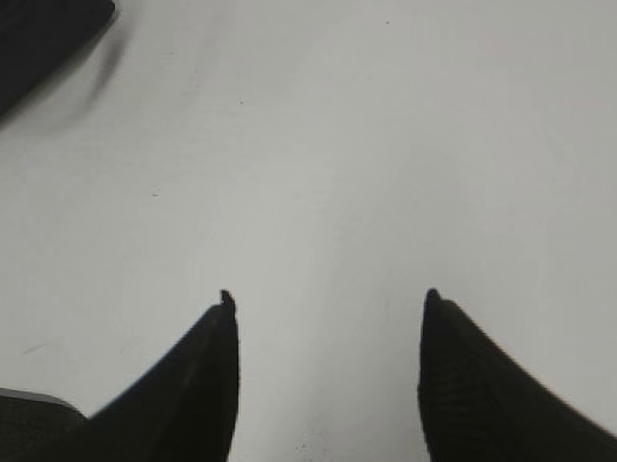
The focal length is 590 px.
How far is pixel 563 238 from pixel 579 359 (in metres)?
0.09

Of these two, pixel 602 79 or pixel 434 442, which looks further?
pixel 602 79

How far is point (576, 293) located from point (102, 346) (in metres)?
0.29

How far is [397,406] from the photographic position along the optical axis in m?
0.33

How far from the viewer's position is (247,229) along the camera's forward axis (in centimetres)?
39.4

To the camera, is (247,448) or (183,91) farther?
(183,91)

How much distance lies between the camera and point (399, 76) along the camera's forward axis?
47.3cm

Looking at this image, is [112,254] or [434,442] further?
[112,254]

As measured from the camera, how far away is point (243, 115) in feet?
1.47

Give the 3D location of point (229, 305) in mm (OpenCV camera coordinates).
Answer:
(-47, 45, 354)

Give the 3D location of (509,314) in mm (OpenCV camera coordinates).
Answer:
(125, 52, 362)

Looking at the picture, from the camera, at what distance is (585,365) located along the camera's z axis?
0.34 metres

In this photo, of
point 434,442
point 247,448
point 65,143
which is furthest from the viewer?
point 65,143

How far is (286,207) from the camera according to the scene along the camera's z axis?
0.40m

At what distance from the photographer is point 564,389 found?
1.105ft

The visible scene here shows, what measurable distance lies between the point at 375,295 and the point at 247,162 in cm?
13.7

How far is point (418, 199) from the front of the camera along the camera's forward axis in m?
0.41

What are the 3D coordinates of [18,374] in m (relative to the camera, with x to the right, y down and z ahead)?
(-0.161, 0.080, 0.341)

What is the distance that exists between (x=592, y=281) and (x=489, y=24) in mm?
254

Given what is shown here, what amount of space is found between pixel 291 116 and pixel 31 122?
189 millimetres

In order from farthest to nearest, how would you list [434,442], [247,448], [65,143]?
[65,143] > [247,448] > [434,442]

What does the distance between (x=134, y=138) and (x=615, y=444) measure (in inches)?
16.13

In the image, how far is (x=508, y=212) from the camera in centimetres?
40.3
